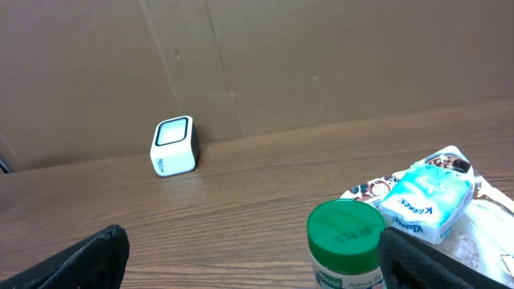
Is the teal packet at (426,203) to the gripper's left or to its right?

right

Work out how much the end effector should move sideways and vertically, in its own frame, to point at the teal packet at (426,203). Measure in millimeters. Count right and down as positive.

(+143, +65)

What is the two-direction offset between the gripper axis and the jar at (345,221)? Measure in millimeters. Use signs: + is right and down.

(+77, +82)

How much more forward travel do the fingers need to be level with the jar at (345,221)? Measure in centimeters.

10.3

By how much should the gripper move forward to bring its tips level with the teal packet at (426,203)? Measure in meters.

0.105

